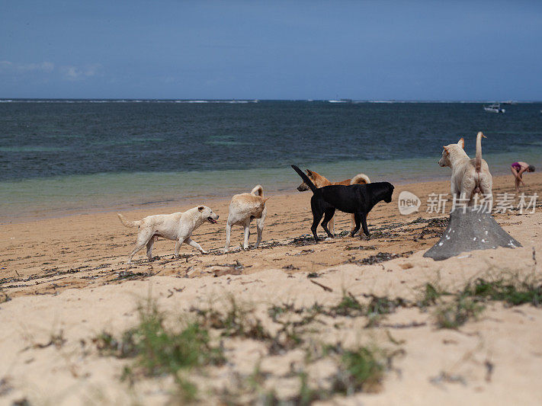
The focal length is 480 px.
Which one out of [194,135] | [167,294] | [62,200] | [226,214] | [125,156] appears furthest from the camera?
[194,135]

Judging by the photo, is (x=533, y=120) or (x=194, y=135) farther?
(x=533, y=120)

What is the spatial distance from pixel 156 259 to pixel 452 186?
522 cm

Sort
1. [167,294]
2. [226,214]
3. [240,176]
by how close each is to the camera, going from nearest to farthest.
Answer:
[167,294]
[226,214]
[240,176]

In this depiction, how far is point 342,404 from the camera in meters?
2.91

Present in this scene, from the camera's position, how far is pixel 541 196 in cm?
1488

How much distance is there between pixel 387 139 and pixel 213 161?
20115 millimetres

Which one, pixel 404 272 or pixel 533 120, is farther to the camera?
pixel 533 120

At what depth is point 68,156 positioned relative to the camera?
101 ft

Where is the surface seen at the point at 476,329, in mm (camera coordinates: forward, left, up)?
(3789, -1589, -981)

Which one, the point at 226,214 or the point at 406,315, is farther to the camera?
the point at 226,214

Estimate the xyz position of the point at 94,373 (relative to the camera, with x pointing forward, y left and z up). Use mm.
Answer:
(3481, 1272, -1234)

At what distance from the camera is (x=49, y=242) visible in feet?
39.4

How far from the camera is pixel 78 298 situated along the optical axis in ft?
17.9

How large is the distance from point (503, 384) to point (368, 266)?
2.84 metres

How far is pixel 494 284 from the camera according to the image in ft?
15.1

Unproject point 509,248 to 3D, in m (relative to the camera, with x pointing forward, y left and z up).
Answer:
(6.00, -2.92, -0.56)

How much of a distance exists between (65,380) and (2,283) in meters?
5.52

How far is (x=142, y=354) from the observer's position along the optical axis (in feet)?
11.8

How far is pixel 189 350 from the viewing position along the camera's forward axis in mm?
3529

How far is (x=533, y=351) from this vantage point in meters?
3.40

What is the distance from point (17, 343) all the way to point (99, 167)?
77.9ft

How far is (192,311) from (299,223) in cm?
847
